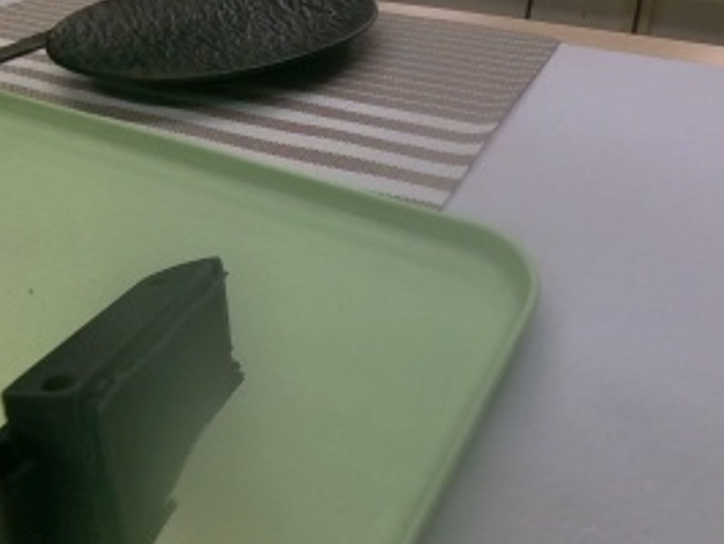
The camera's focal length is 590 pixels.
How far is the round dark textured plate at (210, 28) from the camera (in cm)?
36.3
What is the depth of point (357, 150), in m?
0.289
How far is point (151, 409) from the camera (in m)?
0.071
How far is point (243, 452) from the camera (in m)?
0.161
